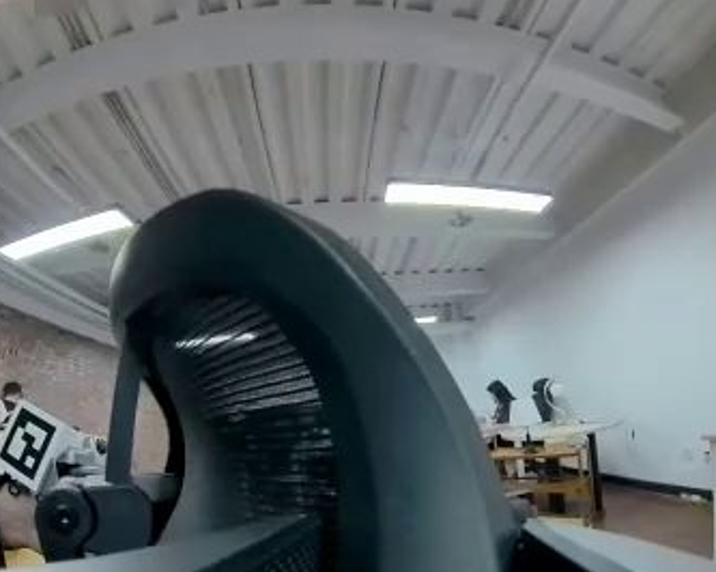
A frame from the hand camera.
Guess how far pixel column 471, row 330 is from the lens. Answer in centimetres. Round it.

Roughly 518 centimetres.

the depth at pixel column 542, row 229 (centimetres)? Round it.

305 centimetres from the camera.

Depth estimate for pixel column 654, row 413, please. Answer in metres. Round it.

1.77 metres.

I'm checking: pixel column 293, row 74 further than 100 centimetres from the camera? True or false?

True

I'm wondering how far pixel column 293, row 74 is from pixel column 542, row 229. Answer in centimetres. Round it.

The distance is about 263 centimetres.

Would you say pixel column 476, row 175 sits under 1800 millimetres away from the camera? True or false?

False

